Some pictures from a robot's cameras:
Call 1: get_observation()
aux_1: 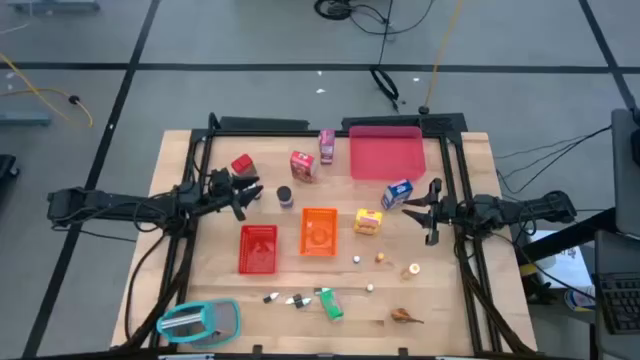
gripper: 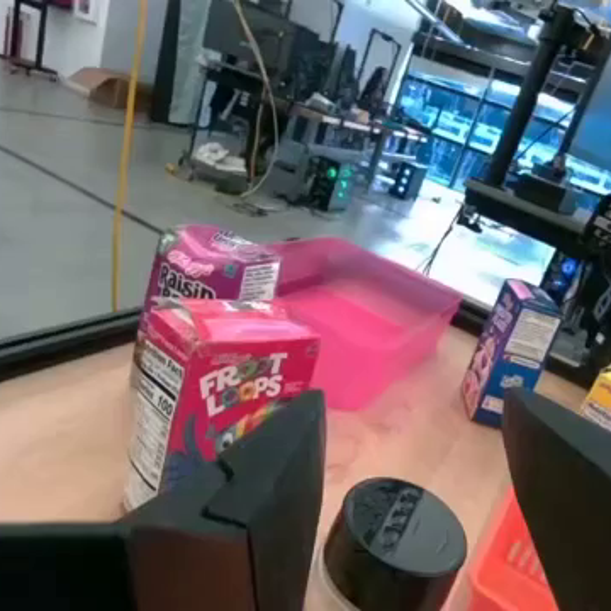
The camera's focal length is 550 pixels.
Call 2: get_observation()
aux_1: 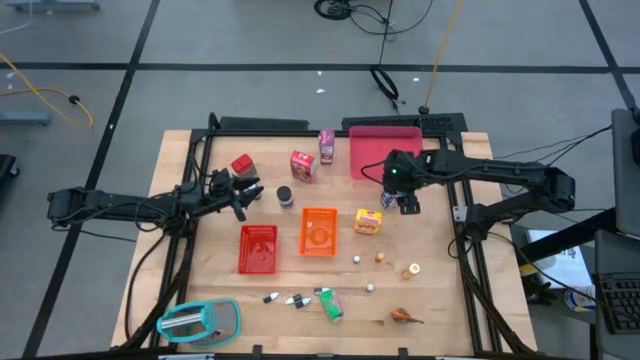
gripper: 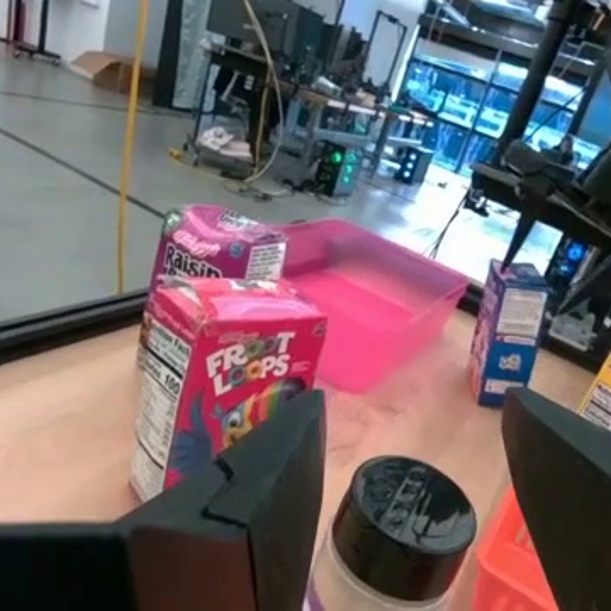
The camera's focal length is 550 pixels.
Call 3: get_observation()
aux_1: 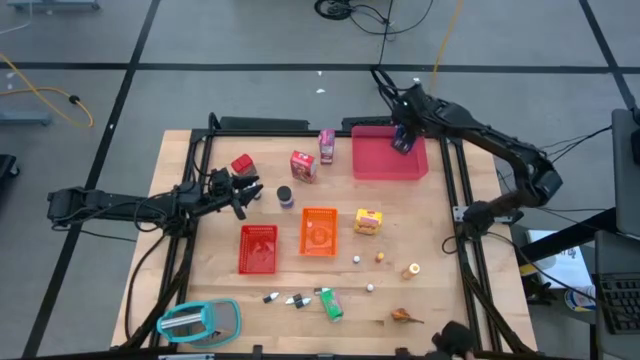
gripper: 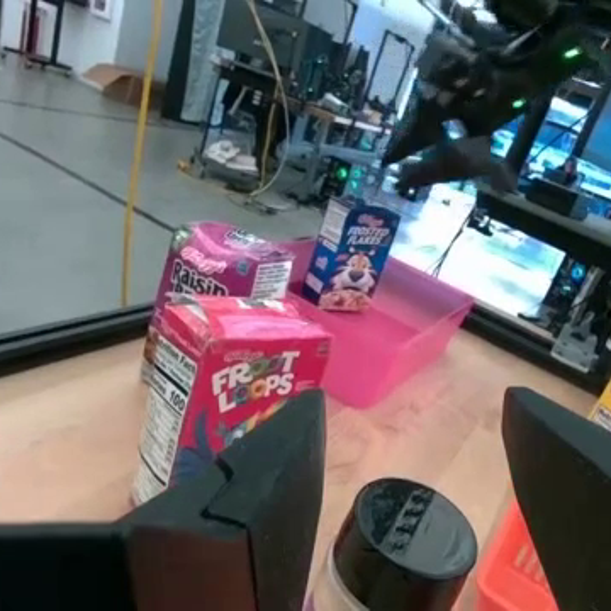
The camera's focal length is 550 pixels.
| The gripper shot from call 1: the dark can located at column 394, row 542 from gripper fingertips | 6.8 centimeters. |
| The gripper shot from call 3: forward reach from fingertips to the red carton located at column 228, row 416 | 12.6 centimeters. |
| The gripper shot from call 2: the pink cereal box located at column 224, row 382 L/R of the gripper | Left. |
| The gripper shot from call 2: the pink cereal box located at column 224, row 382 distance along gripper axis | 12.7 centimeters. |
